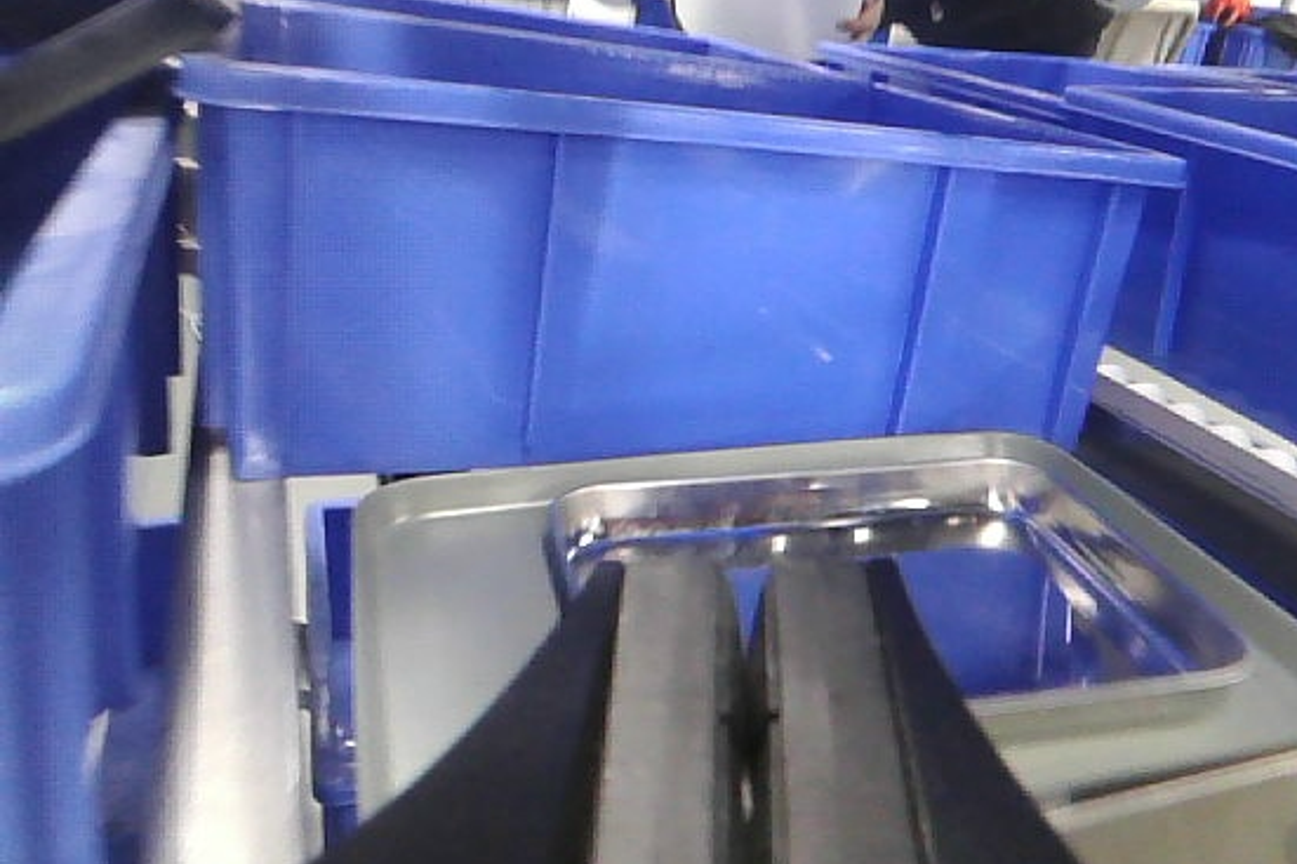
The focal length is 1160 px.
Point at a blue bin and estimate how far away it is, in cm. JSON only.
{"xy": [629, 253], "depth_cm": 52.0}
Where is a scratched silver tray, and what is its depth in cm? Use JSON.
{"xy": [1091, 594], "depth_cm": 50.7}
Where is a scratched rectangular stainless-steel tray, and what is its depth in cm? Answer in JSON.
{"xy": [488, 530], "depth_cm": 46.9}
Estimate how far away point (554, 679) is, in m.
0.09
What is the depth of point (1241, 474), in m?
0.66
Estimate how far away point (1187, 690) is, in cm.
42.3
